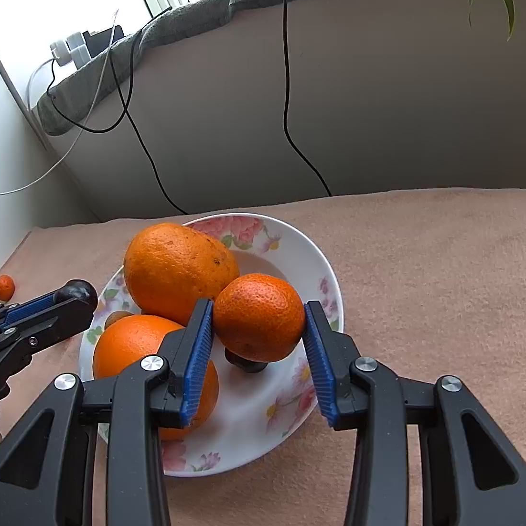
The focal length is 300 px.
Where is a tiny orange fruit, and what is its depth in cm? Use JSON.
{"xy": [259, 318], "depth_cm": 10.1}
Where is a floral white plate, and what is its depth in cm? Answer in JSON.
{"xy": [259, 409], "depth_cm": 12.8}
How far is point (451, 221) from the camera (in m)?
0.183
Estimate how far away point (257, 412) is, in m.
0.127
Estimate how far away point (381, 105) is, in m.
0.294
